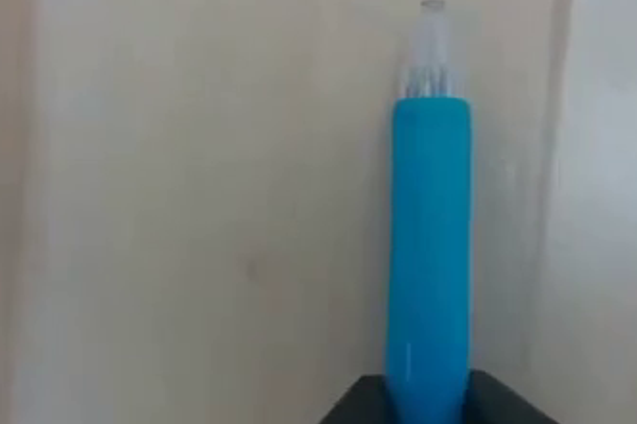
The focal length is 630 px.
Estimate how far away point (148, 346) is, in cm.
11.1
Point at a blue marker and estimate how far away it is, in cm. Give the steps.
Location: (428, 254)
Opposite edges: (389, 317), (467, 318)
Apparent span = sqrt((467 - 389)^2 + (318 - 317)^2) = 78 px
True span ≈ 1.2 cm
Distance from the camera = focal length * true span / apparent span = 630 * 1.2 / 78 = 9.7 cm
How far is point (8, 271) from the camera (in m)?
0.112
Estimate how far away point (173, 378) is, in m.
0.111
